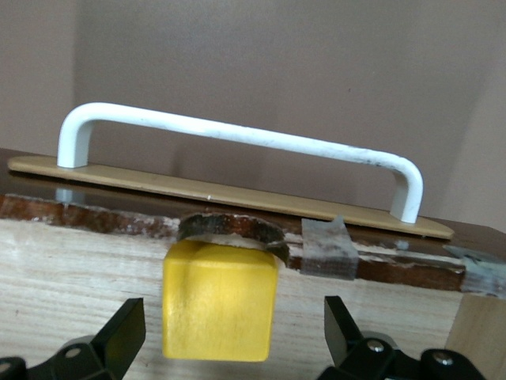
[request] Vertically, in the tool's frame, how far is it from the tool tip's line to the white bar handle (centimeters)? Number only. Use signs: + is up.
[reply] +9.2
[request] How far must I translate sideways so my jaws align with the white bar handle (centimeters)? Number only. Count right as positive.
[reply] -6.4
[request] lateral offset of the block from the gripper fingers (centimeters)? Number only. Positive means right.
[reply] -0.5
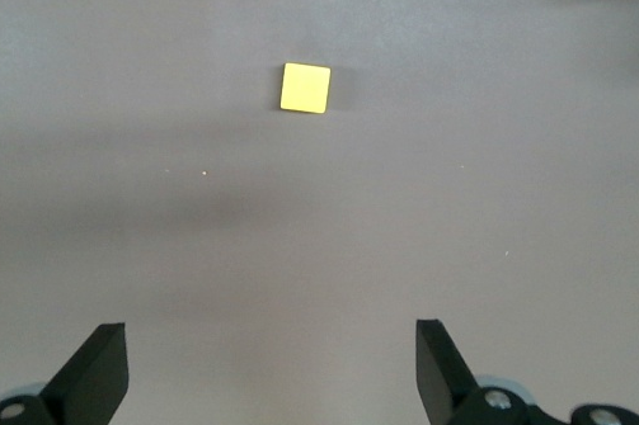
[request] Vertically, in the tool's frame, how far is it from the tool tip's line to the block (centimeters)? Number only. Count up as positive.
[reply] +8.6
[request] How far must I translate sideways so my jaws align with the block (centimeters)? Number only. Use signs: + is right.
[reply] +1.6
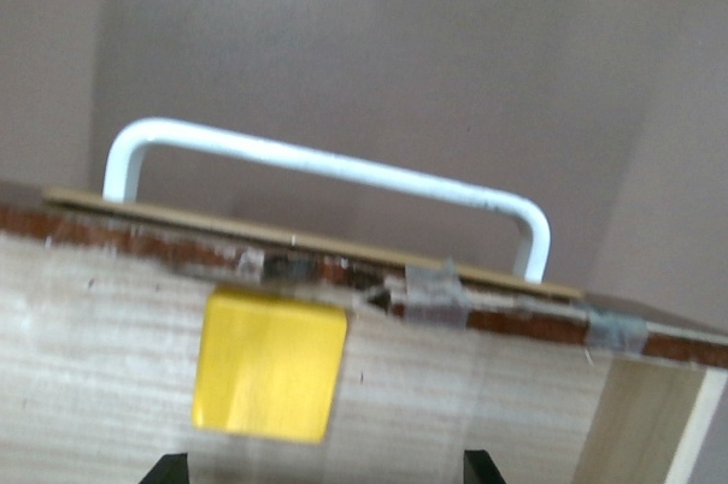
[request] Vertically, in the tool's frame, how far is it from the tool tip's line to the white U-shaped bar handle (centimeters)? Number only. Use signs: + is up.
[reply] +11.3
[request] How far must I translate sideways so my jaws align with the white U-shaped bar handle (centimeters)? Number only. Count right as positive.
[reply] -6.2
